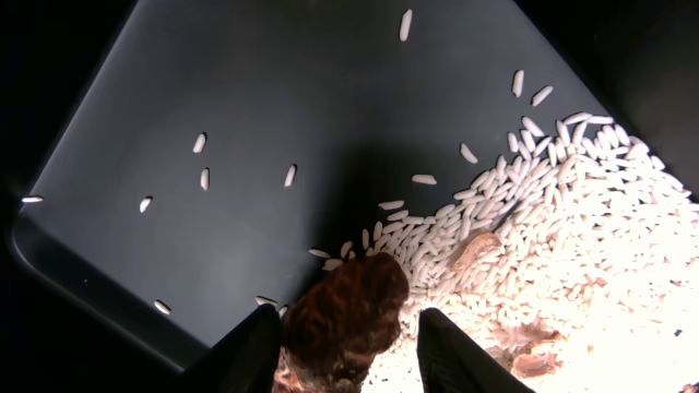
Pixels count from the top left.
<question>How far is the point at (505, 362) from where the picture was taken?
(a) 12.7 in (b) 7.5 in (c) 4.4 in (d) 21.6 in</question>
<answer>c</answer>
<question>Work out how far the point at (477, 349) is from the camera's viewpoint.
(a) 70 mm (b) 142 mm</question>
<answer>a</answer>
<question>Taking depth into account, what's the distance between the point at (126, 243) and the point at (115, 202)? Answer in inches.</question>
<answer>0.6 in</answer>
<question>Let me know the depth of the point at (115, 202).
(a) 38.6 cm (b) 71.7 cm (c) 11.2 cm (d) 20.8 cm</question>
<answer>c</answer>
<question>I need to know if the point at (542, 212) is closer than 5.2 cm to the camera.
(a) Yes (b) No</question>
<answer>b</answer>
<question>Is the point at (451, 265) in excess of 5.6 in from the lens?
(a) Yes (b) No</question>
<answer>b</answer>
